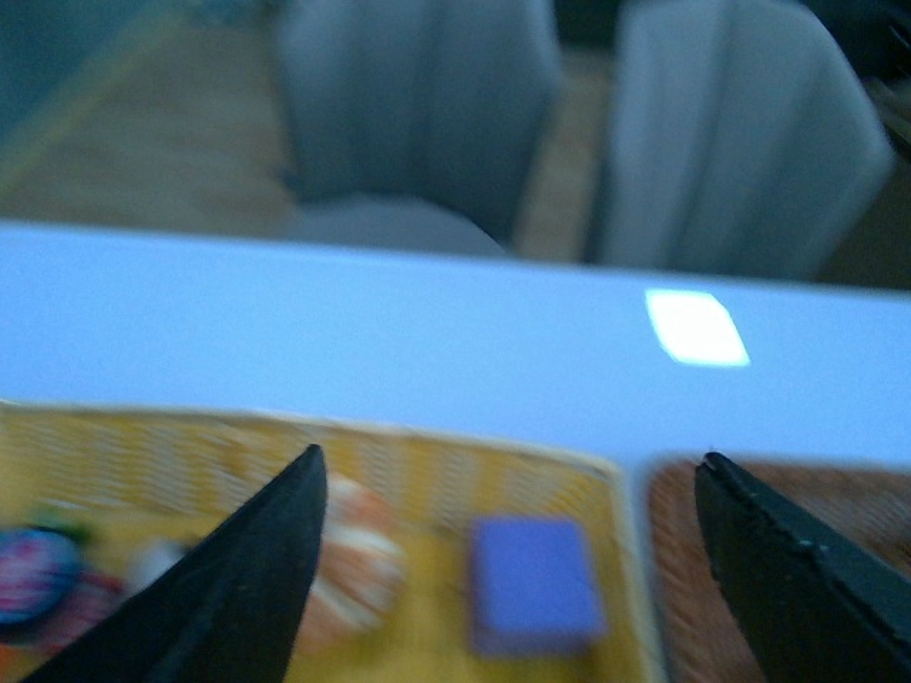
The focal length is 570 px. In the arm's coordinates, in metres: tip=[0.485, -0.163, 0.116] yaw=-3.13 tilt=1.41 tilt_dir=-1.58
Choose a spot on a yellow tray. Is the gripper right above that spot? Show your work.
Yellow tray: pixel (429, 471)
Going straight down, the gripper lands: below the image
Gap right in the image ≈ 0.006 m
Gap up in the image ≈ 0.159 m
Image right, in the arm's axes = (cos(yaw), sin(yaw)) = (cos(-3.13), sin(-3.13)) = (-1.000, -0.012)
Image up, in the arm's axes = (-sin(yaw), cos(yaw)) = (0.012, -1.000)
Move = gap right × image right + gap up × image up = 0.006 × (-1.000, -0.012) + 0.159 × (0.012, -1.000) = (-0.004, -0.159) m
Target = tip + move = (0.485, -0.163) + (-0.004, -0.159) = (0.481, -0.322) m
Distance to move = √((-0.004)² + (-0.159)²) = 0.159 m
Lined up (within 0.02 m)? 0.159 ≥ 0.02, so no
